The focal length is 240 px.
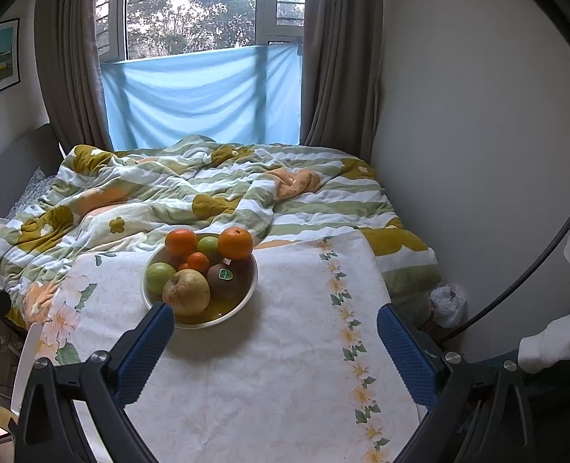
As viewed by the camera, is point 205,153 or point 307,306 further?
point 205,153

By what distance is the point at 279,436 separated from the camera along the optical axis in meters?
0.221

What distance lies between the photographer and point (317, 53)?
104.2 cm

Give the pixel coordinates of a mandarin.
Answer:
[198, 262]

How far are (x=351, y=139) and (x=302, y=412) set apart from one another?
1.467 meters

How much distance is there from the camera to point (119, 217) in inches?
28.53

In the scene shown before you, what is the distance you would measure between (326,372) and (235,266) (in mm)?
216

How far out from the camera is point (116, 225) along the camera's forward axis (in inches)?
27.98

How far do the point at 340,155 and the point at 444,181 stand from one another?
619 millimetres

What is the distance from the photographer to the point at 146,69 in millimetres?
1070

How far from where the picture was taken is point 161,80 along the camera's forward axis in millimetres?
1148

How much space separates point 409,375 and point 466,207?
0.820m

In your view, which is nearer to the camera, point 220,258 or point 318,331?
point 318,331

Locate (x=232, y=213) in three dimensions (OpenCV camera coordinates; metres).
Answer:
(-0.161, -0.056, 0.735)

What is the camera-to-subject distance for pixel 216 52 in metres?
1.106

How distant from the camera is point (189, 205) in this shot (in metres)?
0.802

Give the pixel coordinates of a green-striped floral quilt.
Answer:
(195, 189)

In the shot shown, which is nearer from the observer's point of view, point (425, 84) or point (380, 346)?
point (380, 346)

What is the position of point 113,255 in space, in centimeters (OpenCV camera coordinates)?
(-37.2, 5.0, 42.7)
